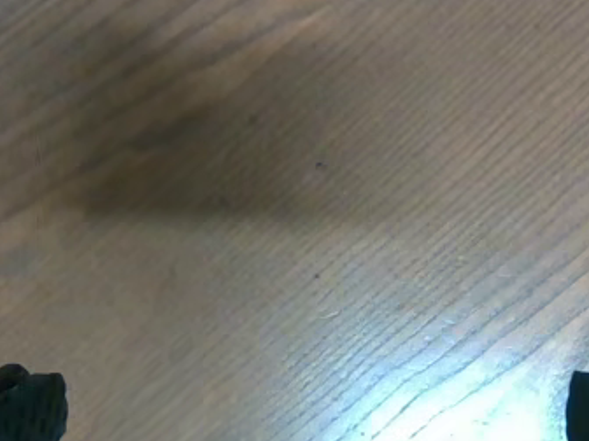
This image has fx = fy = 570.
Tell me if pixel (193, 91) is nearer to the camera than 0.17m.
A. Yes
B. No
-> B. No
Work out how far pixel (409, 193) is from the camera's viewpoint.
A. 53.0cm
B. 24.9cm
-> B. 24.9cm
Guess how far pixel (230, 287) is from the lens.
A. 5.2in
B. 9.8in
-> B. 9.8in
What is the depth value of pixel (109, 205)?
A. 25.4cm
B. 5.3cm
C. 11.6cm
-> A. 25.4cm
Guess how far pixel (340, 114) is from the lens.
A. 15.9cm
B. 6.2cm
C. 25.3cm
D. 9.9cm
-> C. 25.3cm
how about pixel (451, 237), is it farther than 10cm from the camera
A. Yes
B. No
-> A. Yes
